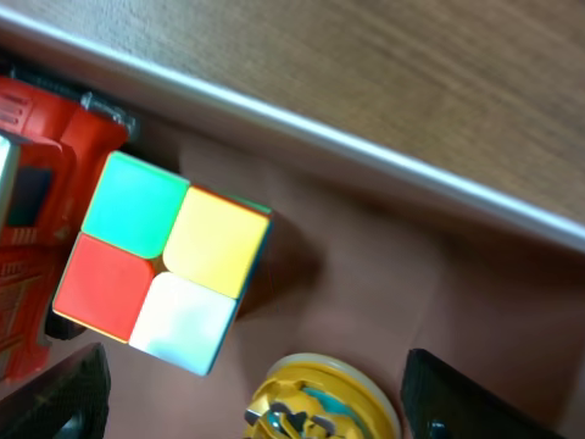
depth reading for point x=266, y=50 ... 16 cm.
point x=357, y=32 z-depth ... 16 cm.
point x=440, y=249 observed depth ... 16 cm.
